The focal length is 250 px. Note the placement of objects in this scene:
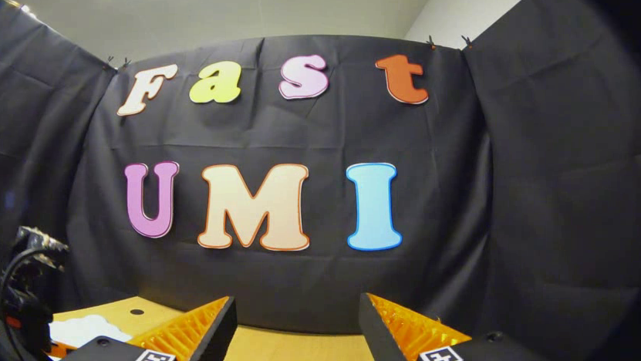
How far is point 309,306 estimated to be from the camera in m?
0.694

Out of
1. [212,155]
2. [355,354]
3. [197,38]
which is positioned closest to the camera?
[355,354]

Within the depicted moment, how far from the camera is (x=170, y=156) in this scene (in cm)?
79.2

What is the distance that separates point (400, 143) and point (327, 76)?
0.406 meters

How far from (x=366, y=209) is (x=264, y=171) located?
35.9cm

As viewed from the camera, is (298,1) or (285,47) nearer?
(285,47)

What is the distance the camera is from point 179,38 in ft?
6.177

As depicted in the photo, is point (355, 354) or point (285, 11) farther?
point (285, 11)

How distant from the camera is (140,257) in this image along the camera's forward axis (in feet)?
2.309

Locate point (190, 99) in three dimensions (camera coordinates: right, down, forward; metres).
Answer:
(-0.527, -0.386, 0.872)

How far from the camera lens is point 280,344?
1.978 feet

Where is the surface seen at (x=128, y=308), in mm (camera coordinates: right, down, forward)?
(-697, 538, 582)

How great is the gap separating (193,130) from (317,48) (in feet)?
2.140

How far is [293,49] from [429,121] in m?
0.657

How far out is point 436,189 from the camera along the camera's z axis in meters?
0.770

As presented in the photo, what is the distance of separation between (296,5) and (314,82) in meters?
1.543

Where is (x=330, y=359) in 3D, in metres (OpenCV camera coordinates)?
(0.044, 0.577, 0.533)

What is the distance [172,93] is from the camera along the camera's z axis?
880 mm

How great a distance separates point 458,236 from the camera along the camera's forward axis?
741 mm

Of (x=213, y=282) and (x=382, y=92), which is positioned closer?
(x=213, y=282)

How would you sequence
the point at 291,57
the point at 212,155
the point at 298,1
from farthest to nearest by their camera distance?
the point at 298,1
the point at 291,57
the point at 212,155

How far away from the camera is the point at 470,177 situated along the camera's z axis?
2.571ft

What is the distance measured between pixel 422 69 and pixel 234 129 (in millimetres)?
820
